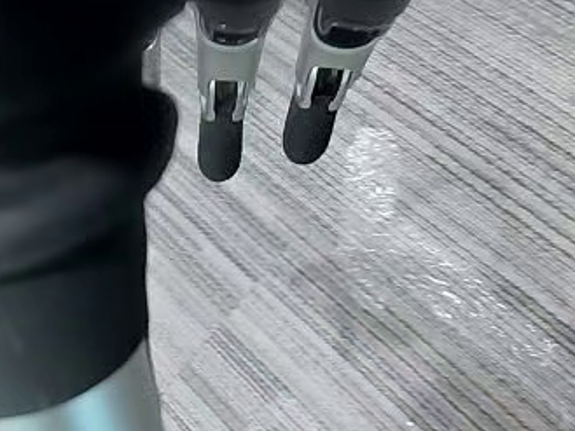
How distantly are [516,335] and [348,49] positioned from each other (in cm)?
48.1

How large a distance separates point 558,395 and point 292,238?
29.3 cm

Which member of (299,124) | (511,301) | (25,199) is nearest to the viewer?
(25,199)

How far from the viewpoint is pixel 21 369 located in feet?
0.20

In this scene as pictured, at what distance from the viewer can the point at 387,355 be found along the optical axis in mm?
574

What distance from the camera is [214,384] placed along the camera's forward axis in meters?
0.63

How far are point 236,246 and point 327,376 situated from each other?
17.8 cm

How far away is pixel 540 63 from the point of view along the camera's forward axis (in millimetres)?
601

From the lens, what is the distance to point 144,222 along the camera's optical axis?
68 mm

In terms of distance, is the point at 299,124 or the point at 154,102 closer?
the point at 154,102

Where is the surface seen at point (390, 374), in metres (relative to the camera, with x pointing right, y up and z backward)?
(0.105, -0.166, -0.572)

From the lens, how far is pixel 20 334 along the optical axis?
0.06 metres

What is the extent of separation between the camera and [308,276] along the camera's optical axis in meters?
0.61

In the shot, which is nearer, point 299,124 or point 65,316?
point 65,316

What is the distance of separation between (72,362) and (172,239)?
1.977 feet

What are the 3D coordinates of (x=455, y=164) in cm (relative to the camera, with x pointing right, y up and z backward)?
(17.2, 5.2, -61.0)

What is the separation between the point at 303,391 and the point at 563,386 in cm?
24.4

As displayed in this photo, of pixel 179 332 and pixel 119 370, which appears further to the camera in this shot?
pixel 179 332

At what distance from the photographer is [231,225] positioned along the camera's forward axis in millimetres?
631

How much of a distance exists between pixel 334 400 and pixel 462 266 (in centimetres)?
19.3

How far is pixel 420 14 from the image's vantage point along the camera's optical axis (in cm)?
63.7

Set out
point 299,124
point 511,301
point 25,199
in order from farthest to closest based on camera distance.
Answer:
point 511,301
point 299,124
point 25,199

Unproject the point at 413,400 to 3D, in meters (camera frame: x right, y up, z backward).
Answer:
(0.126, -0.190, -0.565)
